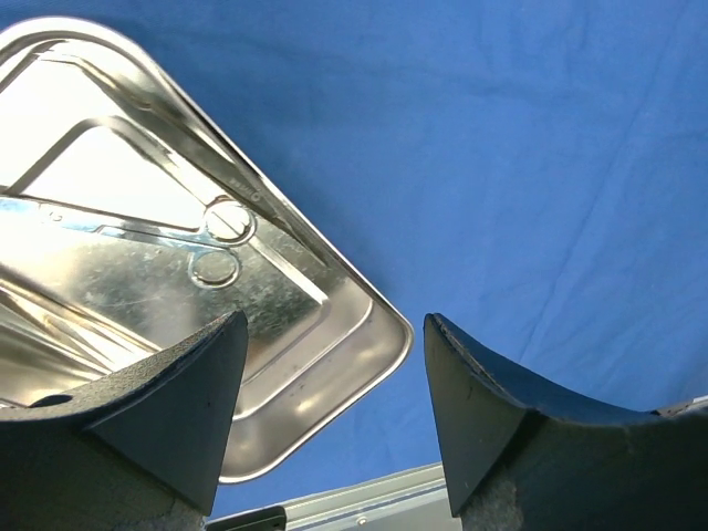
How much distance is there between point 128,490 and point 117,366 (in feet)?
0.63

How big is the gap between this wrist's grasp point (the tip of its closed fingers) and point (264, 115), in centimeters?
11.0

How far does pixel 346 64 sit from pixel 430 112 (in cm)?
5.4

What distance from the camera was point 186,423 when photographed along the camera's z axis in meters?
0.10

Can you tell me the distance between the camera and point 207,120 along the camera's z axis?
16.1cm

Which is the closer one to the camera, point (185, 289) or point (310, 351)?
point (185, 289)

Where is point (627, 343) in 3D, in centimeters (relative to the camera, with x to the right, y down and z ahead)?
(29.5, 7.8, 46.0)

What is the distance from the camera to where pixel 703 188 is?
0.36 metres

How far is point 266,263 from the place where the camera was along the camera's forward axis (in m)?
0.25

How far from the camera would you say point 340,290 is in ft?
0.91

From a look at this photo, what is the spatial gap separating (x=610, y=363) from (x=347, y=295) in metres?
0.35

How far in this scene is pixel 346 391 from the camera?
0.28 meters

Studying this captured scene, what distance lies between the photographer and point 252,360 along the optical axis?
0.926 feet

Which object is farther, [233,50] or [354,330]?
[354,330]

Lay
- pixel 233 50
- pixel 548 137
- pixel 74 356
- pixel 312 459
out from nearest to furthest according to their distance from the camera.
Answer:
pixel 233 50 < pixel 74 356 < pixel 548 137 < pixel 312 459

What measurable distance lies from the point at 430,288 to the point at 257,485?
221 mm

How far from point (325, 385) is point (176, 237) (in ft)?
0.46

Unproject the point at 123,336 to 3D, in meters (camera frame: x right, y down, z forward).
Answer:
(-0.125, 0.036, 0.237)

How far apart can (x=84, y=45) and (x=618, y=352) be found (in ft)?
1.71

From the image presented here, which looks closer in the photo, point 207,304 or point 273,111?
point 273,111

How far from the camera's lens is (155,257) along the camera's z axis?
22.1 cm

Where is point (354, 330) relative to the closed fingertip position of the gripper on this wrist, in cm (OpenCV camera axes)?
(0.7, 2.4, 14.9)

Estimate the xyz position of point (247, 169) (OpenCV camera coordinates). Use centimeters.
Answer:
(-4.4, -4.3, 18.5)

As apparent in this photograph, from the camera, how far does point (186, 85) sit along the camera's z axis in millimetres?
184

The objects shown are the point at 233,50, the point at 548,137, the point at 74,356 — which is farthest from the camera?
the point at 548,137

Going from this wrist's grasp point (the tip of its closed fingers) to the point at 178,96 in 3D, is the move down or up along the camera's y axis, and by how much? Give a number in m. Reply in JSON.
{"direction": "up", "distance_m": 0.080}

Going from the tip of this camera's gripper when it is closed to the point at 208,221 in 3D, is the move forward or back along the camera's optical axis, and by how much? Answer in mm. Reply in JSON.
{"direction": "forward", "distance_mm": 71}
